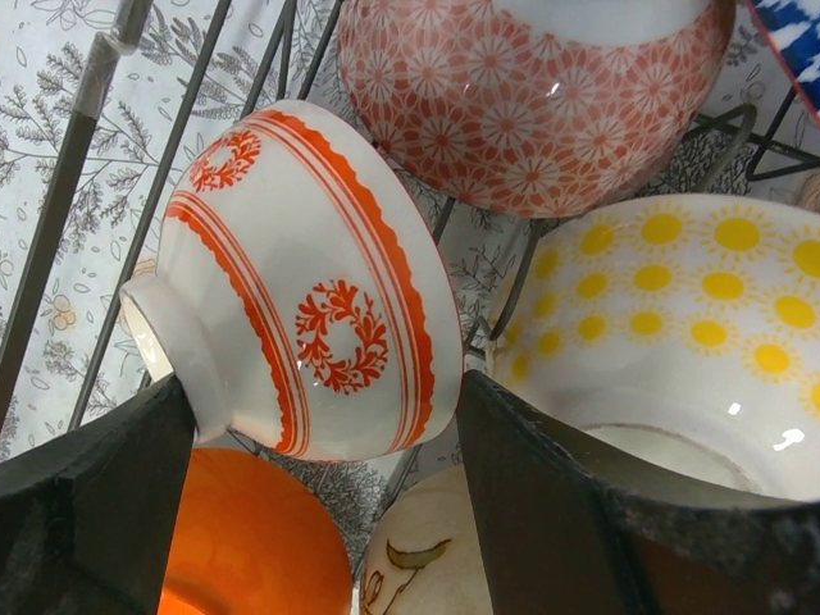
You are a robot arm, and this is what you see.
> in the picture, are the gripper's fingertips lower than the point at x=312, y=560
Nope.
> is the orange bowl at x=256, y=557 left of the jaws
yep
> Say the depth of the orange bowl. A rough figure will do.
Depth: 20 centimetres.
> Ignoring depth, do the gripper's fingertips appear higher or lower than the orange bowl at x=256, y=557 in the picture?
The gripper's fingertips are higher in the picture.
